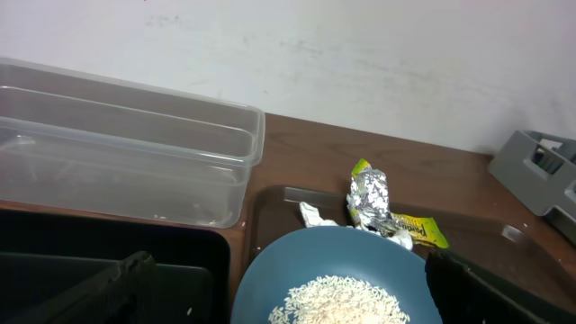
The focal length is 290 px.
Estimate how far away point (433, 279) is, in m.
0.089
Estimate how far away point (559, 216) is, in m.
0.477
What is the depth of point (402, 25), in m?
0.543
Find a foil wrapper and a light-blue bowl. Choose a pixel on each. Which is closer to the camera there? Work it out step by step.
Foil wrapper: at (369, 199), depth ≈ 36.4 cm
Light-blue bowl: at (327, 250), depth ≈ 28.8 cm
Comparison: 28.8 < 36.4
Answer: light-blue bowl
